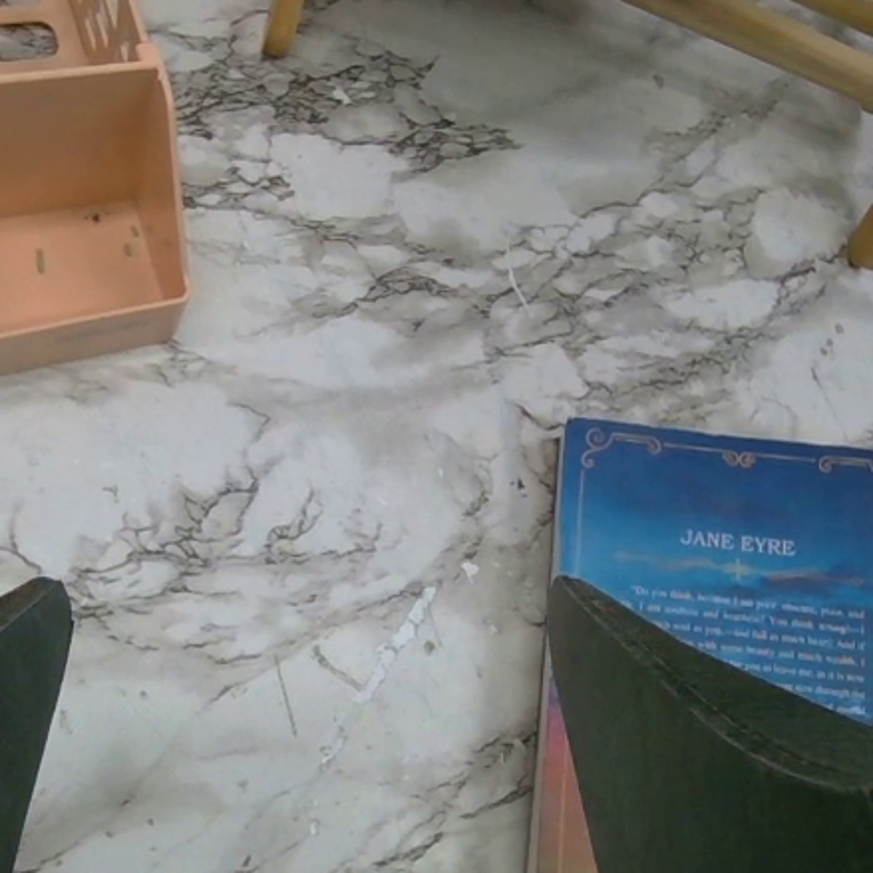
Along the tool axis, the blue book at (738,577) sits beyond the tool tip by 11.4 centimeters.
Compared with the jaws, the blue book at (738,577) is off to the right.
